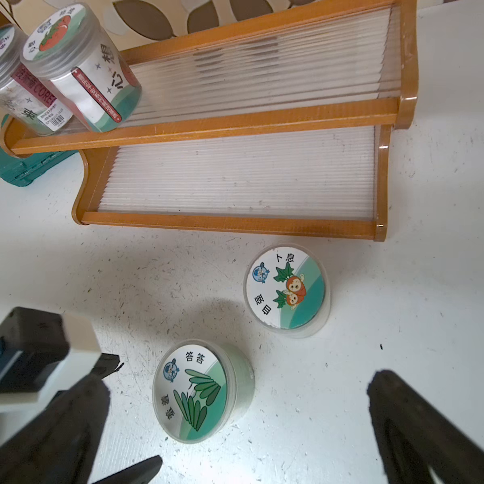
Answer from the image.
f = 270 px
[request] What's the fruit-lidded seed container at x=71, y=56's width?
[a] 0.17 metres [b] 0.08 metres
[reply] [b] 0.08 metres
[request] How much distance separates the camera from the fruit-lidded seed container at x=71, y=56?
[a] 0.25 metres [b] 0.14 metres [c] 0.45 metres [d] 0.08 metres
[reply] [a] 0.25 metres
